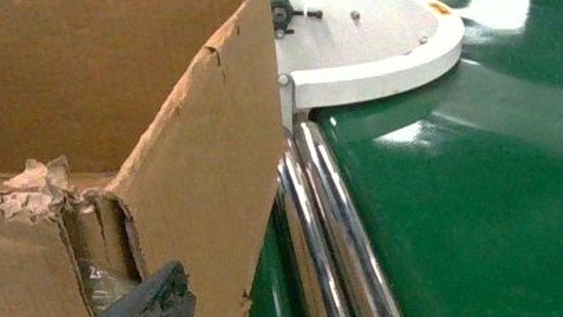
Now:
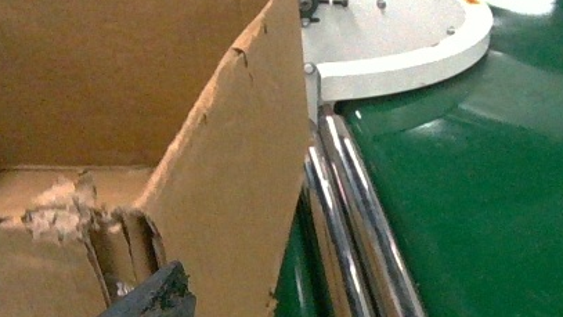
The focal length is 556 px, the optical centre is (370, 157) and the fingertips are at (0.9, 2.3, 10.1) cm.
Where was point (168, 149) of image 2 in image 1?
[141, 139]
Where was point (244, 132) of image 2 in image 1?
[217, 129]
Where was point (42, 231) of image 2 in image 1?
[14, 212]
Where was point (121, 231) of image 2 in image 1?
[93, 214]
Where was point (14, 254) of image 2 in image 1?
out of view
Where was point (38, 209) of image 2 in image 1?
[10, 192]
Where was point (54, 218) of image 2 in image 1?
[27, 198]
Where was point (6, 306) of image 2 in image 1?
out of view
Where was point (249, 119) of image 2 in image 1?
[223, 117]
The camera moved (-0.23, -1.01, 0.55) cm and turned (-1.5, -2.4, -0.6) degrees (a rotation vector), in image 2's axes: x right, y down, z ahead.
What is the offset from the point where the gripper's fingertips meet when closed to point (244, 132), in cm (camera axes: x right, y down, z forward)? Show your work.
Match in image 1: (217, 129)
Lens distortion: small
Without the rotation = (217, 129) rotated by (1.5, 2.4, 0.6) degrees = (242, 113)
Disparity in y = 113 − 132 = -19 px
Pixels from centre = 113 − 157 = -44 px
Depth = (focal length × move down − pixels from centre × move ahead) ÷ disparity = (556 × (-1.01) − (-44) × 0.55) ÷ (-19) = (-561.56 − (-24.2)) ÷ (-19) = -537.36 ÷ (-19) = 28.3 cm
Right of the camera = (x − centre x) × depth ÷ focal length = (244 − 370) × 28.3 ÷ 556 = -6.4 cm
Down from the camera = (y − centre y) × depth ÷ focal length = (132 − 157) × 28.3 ÷ 556 = -1.3 cm
From the fingertips = (right, down, depth) − fingertips = (-6.4, -1.3, 28.3) − (0.9, 2.3, 10.1) = (-7.3, -3.6, 18.2) cm
Would closing now pinch that exact spot? no
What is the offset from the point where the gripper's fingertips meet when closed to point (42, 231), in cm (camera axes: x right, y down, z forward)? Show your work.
Match in image 1: (14, 212)
Lens distortion: small
Without the rotation = (14, 212) rotated by (1.5, 2.4, 0.6) degrees = (46, 193)
Disparity in y = 193 − 231 = -38 px
Pixels from centre = 193 − 157 = 36 px
Depth = (focal length × move down − pixels from centre × move ahead) ÷ disparity = (556 × (-1.01) − 36 × 0.55) ÷ (-38) = (-561.56 − 19.8) ÷ (-38) = -581.36 ÷ (-38) = 15.3 cm
Right of the camera = (x − centre x) × depth ÷ focal length = (42 − 370) × 15.3 ÷ 556 = -9.0 cm
Down from the camera = (y − centre y) × depth ÷ focal length = (231 − 157) × 15.3 ÷ 556 = 2.0 cm
From the fingertips = (right, down, depth) − fingertips = (-9.0, 2.0, 15.3) − (0.9, 2.3, 10.1) = (-9.9, -0.3, 5.2) cm
Would closing now pinch that exact spot? no
